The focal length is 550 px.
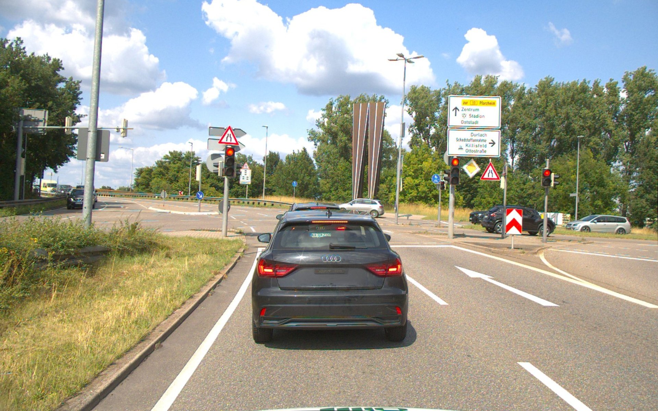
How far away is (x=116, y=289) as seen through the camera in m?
8.13

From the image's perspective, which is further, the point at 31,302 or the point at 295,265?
the point at 31,302

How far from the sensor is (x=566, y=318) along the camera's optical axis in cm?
752

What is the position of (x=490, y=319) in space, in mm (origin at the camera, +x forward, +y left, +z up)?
(7358, -2083, -1487)

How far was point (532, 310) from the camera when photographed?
8.10 meters

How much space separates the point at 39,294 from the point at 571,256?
14.9 meters

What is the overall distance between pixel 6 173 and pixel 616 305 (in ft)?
159

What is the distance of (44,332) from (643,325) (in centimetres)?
713

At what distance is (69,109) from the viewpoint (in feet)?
150

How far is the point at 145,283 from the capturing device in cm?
884

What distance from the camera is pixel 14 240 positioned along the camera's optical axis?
6741 millimetres

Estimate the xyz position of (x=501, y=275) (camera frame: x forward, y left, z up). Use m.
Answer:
(11.78, -3.56, -1.48)

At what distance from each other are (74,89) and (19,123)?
1722 cm

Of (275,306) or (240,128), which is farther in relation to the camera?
(240,128)

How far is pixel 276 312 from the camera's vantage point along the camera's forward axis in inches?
222

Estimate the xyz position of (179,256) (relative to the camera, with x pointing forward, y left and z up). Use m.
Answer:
(13.14, 3.67, -1.23)

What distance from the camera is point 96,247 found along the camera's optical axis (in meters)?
10.3

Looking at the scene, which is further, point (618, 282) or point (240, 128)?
point (240, 128)

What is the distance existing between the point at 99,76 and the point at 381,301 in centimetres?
792

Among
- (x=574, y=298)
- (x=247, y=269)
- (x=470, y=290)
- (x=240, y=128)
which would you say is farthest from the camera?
(x=240, y=128)

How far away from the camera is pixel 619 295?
31.0ft

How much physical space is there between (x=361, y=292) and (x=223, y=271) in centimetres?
619

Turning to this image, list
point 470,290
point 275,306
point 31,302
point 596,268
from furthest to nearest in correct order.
1. point 596,268
2. point 470,290
3. point 31,302
4. point 275,306
